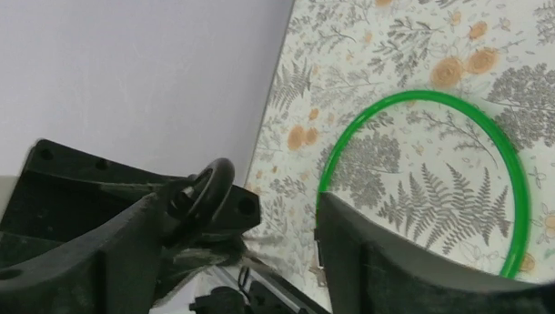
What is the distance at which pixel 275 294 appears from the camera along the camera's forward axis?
2.089 feet

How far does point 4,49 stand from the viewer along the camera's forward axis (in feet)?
2.00

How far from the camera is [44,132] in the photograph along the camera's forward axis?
661mm

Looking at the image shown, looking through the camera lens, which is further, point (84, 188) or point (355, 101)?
point (355, 101)

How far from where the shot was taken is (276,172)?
721 millimetres

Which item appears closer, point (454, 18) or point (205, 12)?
point (454, 18)

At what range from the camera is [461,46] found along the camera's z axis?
1.551ft

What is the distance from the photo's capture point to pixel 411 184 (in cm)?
48.7

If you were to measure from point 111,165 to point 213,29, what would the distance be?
2.071 ft

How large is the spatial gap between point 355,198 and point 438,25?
246 mm

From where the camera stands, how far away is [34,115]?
0.65 meters

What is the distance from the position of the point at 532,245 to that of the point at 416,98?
20.6cm

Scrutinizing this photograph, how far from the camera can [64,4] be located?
646 mm

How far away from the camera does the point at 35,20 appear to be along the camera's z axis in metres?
0.63

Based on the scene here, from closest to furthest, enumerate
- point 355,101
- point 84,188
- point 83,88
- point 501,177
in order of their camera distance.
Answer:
point 84,188 → point 501,177 → point 355,101 → point 83,88

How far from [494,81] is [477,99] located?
24 millimetres

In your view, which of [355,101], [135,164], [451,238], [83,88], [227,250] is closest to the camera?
[227,250]

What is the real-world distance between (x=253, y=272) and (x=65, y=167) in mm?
523

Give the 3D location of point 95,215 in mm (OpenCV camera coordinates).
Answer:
(-112, 36, 233)

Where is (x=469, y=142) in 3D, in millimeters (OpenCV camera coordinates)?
(205, -16, 442)

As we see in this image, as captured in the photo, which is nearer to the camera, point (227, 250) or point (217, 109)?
point (227, 250)

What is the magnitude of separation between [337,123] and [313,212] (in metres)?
0.14

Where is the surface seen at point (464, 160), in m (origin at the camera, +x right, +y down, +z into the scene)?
(0.200, 0.004, 0.441)
